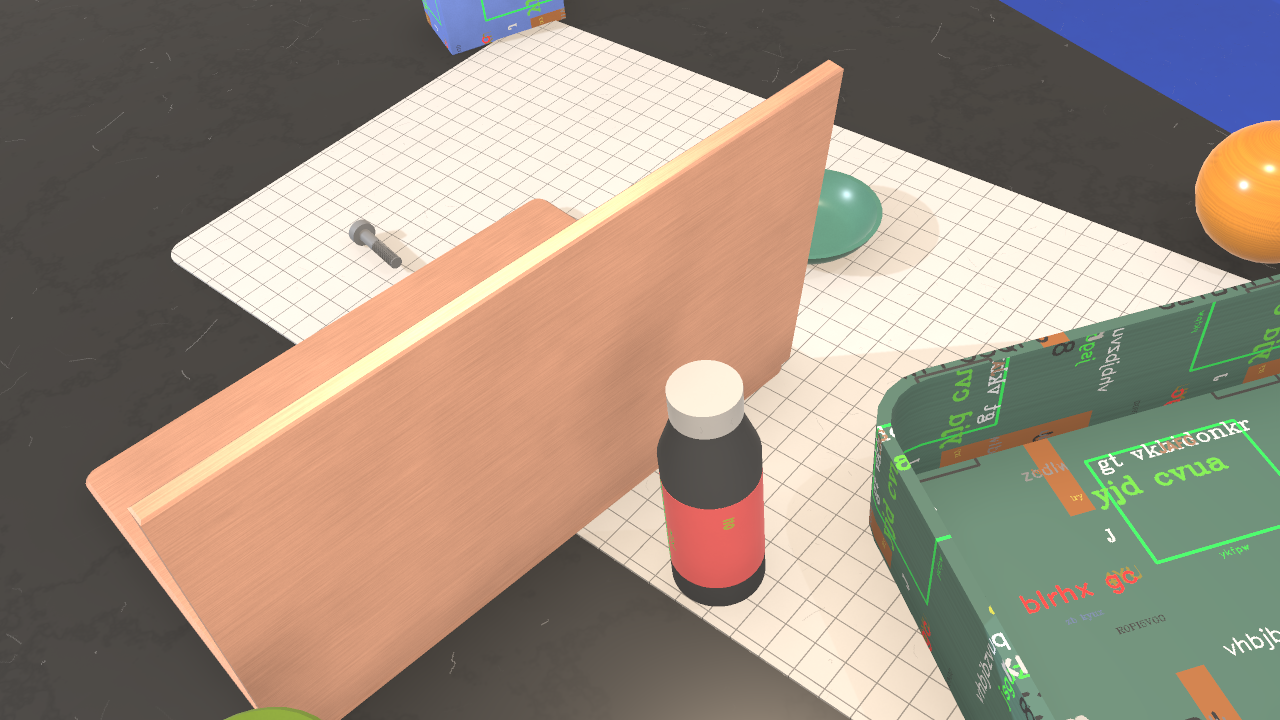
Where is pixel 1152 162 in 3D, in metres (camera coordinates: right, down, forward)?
(0.312, -0.120, 0.711)

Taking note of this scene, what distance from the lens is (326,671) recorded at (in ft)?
1.516

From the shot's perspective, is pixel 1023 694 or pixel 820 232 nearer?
pixel 1023 694

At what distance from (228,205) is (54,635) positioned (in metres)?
0.322

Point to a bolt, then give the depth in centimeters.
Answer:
(368,238), 71.0 centimeters

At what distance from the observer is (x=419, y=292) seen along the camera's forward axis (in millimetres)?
669

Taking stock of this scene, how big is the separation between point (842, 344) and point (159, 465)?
14.18 inches

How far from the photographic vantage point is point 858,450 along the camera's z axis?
1.884ft

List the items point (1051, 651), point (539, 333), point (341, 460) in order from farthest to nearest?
point (1051, 651) → point (539, 333) → point (341, 460)

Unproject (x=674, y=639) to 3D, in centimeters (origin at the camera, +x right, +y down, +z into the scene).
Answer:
(1.5, 12.3, 51.2)

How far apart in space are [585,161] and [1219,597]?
1.483 feet

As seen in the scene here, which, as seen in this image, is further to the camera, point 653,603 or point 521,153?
point 521,153

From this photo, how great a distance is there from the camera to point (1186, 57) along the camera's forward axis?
2036 millimetres

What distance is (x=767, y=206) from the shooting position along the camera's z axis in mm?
488

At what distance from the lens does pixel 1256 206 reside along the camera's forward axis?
59.9 cm

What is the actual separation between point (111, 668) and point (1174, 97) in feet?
6.288

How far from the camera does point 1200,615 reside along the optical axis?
0.491 meters

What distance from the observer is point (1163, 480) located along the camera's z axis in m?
0.541
